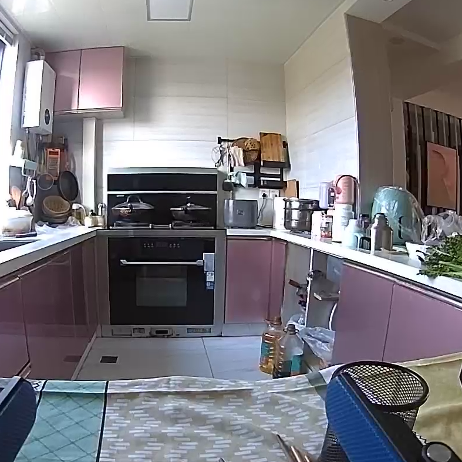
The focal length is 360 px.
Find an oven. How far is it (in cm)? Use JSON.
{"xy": [165, 282], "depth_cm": 257.4}
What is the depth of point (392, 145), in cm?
177.6
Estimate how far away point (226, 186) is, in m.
2.961
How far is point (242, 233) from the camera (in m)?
2.496
